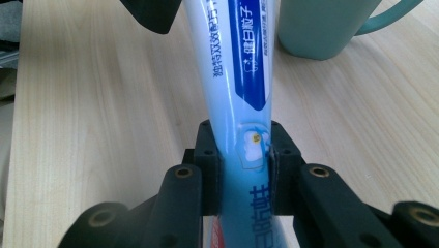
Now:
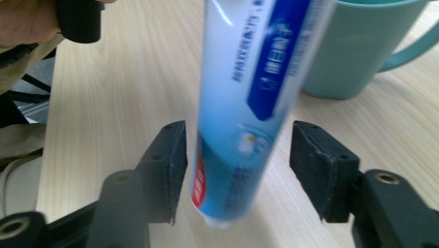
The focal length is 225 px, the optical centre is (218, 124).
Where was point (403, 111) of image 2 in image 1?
[372, 74]
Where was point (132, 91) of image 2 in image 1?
[110, 37]
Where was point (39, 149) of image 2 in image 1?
[12, 95]
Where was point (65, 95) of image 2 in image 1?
[37, 38]
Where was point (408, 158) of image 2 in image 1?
[368, 117]
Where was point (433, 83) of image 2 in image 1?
[404, 50]
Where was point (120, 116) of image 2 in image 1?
[98, 62]
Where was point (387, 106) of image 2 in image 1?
[359, 69]
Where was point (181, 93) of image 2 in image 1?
[162, 43]
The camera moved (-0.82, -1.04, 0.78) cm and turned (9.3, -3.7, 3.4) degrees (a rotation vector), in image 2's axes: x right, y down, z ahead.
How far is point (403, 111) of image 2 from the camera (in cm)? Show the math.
Match in image 1: (372, 74)
Lens distortion: small
Without the rotation = (372, 74) rotated by (-9.3, 3.7, -3.4) degrees = (388, 100)
Shift in x = 388 - 403 = -15 px
Pixels from centre = 388 - 218 = 170 px
Depth = (focal length * move right - pixels from centre * move ahead) / shift = (225 * (-0.82) - 170 * 0.78) / (-15) = (-184.5 - 132.6) / (-15) = -317.1 / (-15) = 21.1 cm
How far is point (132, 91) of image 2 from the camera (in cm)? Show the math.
Match in image 1: (110, 37)
Lens distortion: small
Without the rotation = (110, 37) rotated by (-9.3, 3.7, -3.4) degrees = (128, 84)
Shift in y = 84 - 91 = -7 px, too small to triangulate
Estimated depth: about 27.0 cm
